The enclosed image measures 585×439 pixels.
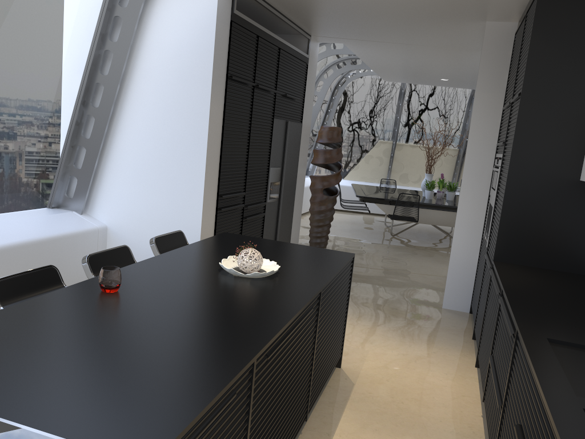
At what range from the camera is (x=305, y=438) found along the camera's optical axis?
2.78 meters

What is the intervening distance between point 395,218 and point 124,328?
23.2 feet

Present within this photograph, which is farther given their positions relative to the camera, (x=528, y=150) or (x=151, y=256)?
(x=151, y=256)

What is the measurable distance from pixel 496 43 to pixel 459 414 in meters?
3.50

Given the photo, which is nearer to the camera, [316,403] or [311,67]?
[316,403]

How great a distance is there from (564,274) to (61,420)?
3412 millimetres

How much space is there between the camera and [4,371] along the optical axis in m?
1.49

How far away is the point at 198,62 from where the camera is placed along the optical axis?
4237 millimetres

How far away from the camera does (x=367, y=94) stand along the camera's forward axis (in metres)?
11.4

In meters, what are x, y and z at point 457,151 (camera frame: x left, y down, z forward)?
(-3.81, -1.57, 11.73)

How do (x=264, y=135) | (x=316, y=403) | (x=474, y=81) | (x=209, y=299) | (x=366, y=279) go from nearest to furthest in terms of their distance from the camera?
(x=209, y=299) < (x=316, y=403) < (x=264, y=135) < (x=366, y=279) < (x=474, y=81)

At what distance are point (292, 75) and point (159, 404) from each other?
511 cm

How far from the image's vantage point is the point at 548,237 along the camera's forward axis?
144 inches

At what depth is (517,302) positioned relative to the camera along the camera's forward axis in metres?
2.76

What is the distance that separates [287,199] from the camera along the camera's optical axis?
6.44 metres

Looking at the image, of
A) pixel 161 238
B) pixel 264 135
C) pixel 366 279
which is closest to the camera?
pixel 161 238

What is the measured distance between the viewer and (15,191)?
4.29 metres

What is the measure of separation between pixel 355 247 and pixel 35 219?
4.95 m

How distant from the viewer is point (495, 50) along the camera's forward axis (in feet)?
16.1

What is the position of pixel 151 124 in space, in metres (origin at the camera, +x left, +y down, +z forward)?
(1.24, -0.84, 4.45)

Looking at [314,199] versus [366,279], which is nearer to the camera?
[366,279]

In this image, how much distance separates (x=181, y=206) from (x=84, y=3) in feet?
5.95

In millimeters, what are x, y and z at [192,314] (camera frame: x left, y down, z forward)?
(413, 392, 2088)
